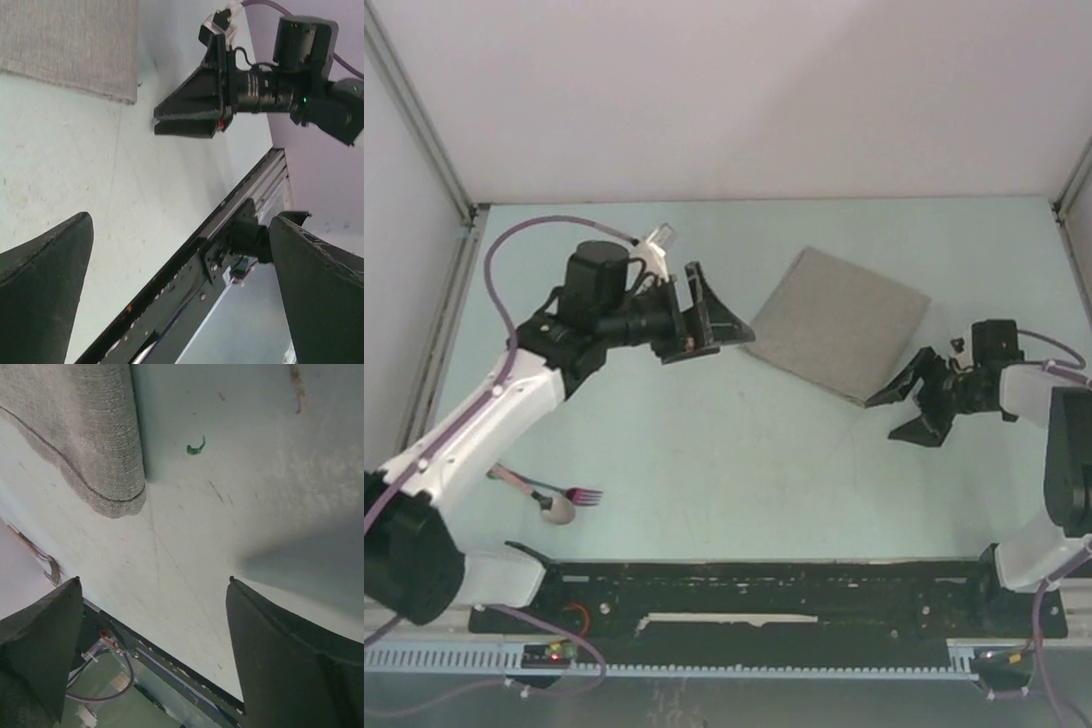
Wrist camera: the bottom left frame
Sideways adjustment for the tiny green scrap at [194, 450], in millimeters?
15 to the right
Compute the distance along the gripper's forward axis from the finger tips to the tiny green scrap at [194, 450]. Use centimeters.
1.9
